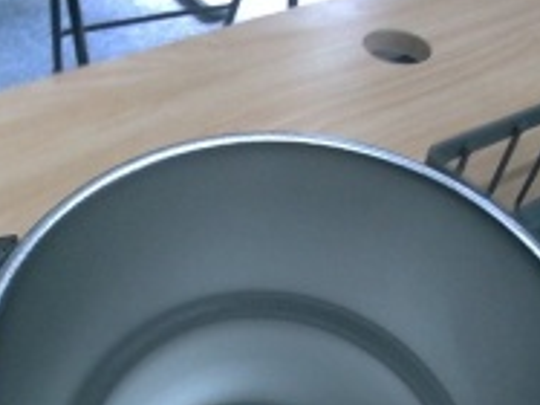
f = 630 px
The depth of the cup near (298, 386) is 0.11 metres.
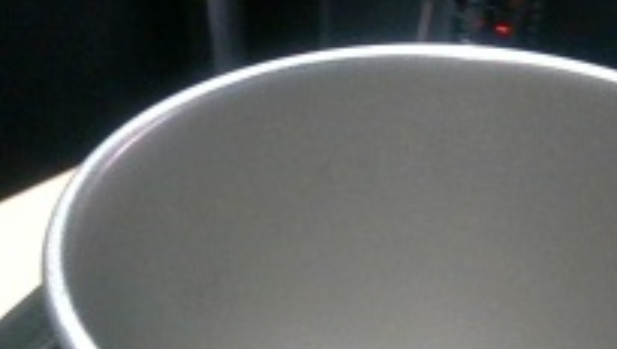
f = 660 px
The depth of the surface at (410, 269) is 0.13 metres.
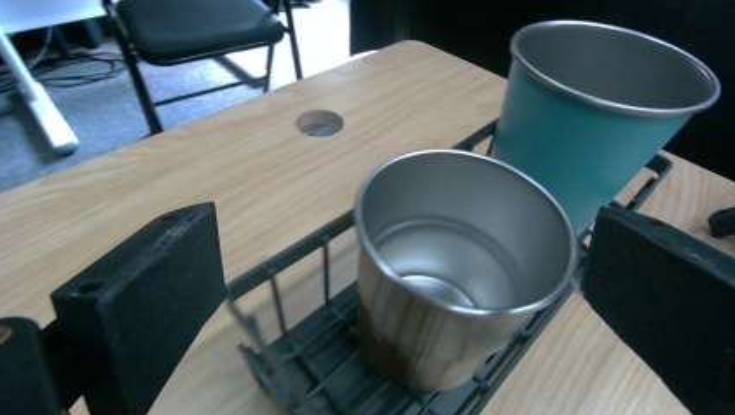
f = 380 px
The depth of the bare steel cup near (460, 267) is 0.19 metres.
